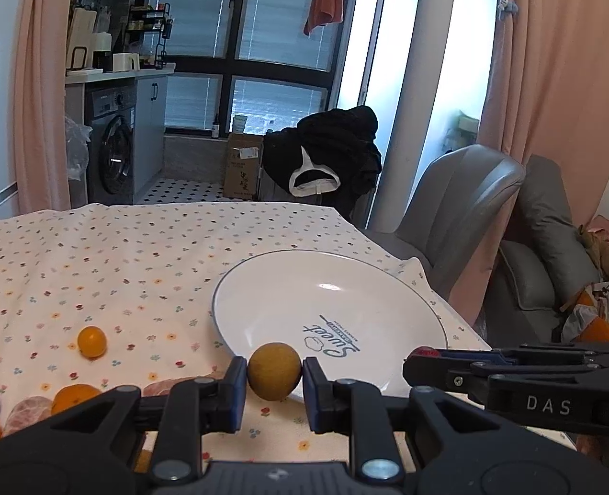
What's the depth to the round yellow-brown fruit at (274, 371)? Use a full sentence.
Measured from the camera, the round yellow-brown fruit at (274, 371) is 13.6 cm away.
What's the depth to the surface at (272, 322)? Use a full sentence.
Measured from the camera, the surface at (272, 322) is 31.6 cm away.
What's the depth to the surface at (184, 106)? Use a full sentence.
Measured from the camera, the surface at (184, 106) is 259.2 cm away.
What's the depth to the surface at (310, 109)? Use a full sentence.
Measured from the camera, the surface at (310, 109) is 271.7 cm away.
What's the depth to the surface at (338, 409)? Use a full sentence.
Measured from the camera, the surface at (338, 409) is 9.7 cm away.
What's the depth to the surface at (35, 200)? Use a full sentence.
Measured from the camera, the surface at (35, 200) is 96.6 cm away.
